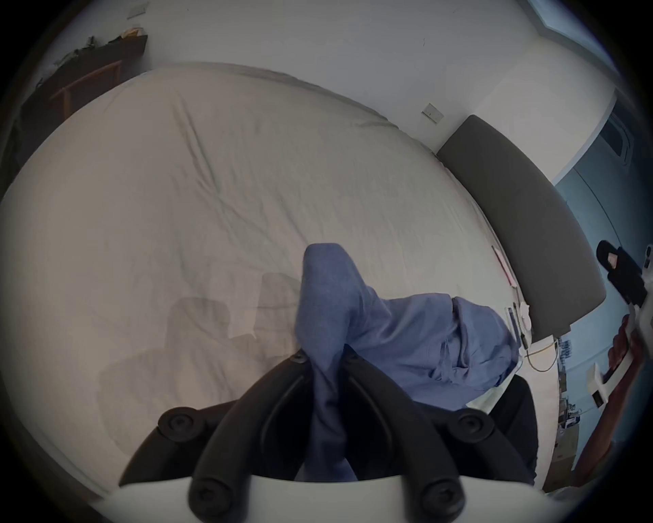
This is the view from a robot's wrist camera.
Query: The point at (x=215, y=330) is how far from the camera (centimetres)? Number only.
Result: 12.7
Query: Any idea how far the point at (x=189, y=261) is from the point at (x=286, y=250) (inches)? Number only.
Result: 3.7
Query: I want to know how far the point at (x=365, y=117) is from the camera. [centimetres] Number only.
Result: 73.6
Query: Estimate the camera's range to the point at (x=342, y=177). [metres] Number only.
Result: 0.318
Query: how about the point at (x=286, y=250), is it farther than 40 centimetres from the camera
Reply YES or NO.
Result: NO
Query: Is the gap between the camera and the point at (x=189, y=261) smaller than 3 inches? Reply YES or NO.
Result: NO
